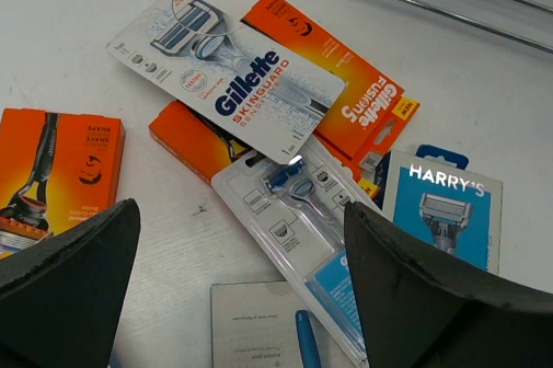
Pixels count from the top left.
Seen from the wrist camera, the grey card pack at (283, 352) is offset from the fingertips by 2.4 cm right.
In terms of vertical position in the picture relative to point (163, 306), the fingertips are further up.
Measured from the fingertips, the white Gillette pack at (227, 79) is 25.1 cm away.
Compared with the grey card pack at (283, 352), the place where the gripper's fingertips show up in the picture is higher.
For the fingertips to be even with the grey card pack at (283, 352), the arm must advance 1.2 cm.
